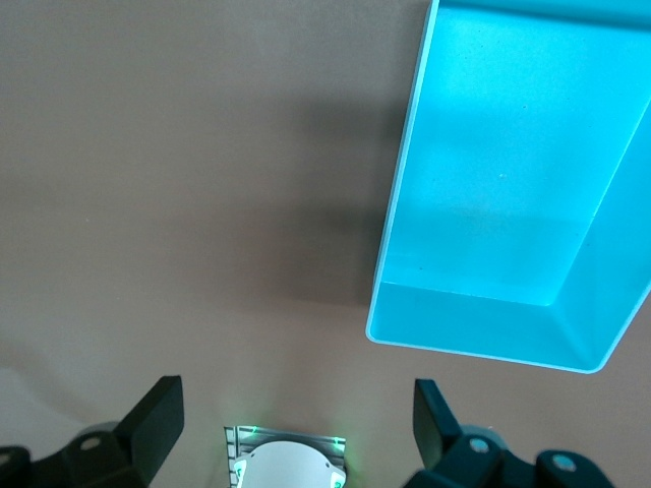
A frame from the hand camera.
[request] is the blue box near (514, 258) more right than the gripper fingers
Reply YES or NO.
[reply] YES
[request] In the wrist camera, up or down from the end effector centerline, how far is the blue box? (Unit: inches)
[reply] 0.4 inches up
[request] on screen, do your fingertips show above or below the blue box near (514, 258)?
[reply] below
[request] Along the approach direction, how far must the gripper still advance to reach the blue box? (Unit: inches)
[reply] 11.5 inches
